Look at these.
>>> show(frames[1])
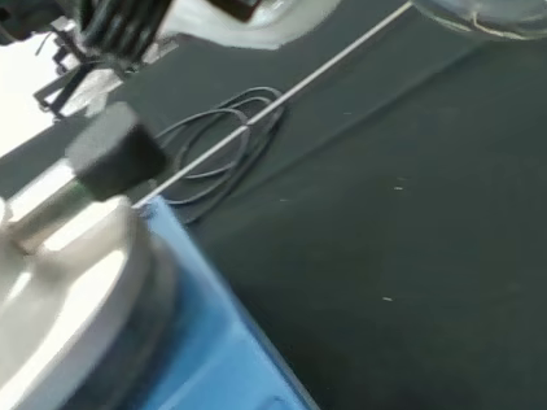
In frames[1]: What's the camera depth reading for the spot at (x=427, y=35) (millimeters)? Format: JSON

{"answer_mm": 514}

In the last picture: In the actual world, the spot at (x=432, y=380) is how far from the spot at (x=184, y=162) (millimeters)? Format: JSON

{"answer_mm": 301}

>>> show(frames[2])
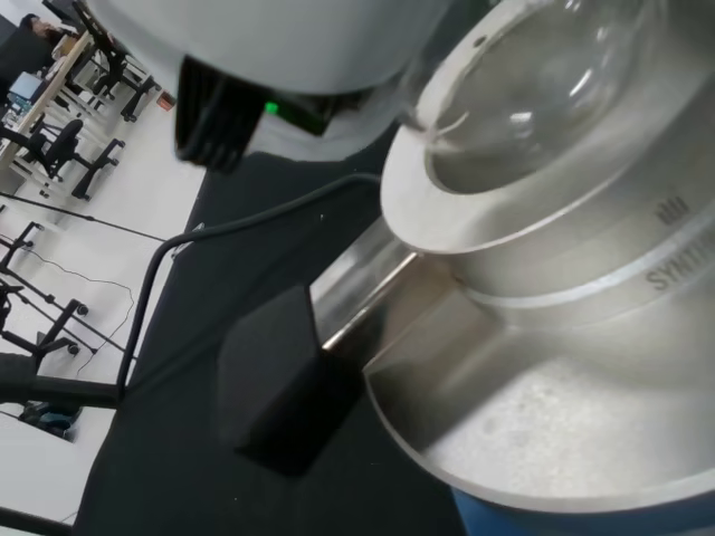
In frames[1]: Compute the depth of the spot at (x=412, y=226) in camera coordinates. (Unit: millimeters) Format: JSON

{"answer_mm": 375}

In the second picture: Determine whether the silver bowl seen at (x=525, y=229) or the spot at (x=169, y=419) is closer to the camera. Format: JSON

{"answer": "silver bowl seen at (x=525, y=229)"}

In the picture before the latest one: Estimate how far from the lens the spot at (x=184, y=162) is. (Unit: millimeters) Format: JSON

{"answer_mm": 557}

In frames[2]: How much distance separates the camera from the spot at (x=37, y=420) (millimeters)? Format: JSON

{"answer_mm": 3039}

